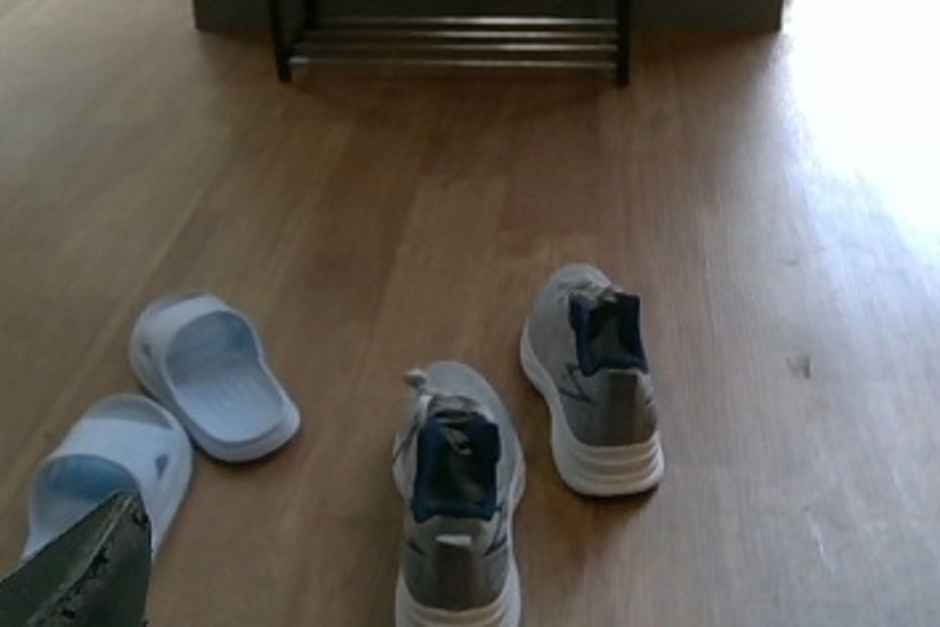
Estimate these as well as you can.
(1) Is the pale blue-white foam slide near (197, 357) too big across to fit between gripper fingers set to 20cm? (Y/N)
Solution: N
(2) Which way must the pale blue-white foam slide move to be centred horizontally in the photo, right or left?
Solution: right
